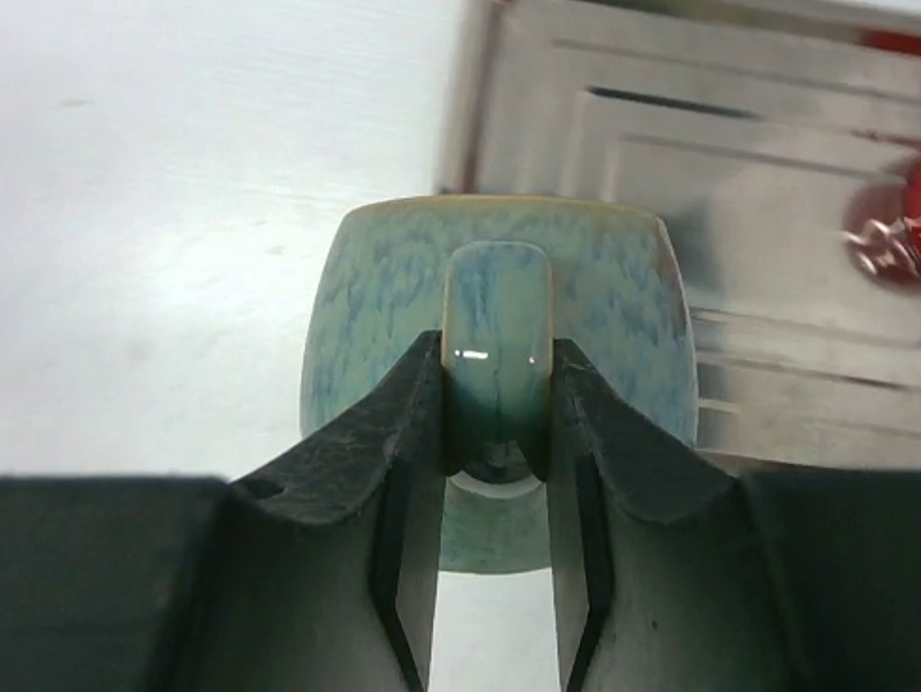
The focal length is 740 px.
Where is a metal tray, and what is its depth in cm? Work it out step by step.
Location: (735, 112)
Edge pixels: (743, 455), (820, 1)
Size in pixels = sqrt((820 - 743)**2 + (455 - 1)**2) = 460 px
True size ~ 23.9 cm
Depth = focal length * true size / size in pixels = 740 * 23.9 / 460 = 38.4 cm
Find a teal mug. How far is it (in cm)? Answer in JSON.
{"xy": [509, 274], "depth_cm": 13.2}
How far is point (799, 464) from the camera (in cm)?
37.4
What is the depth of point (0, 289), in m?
0.374
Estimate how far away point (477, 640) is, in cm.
36.5
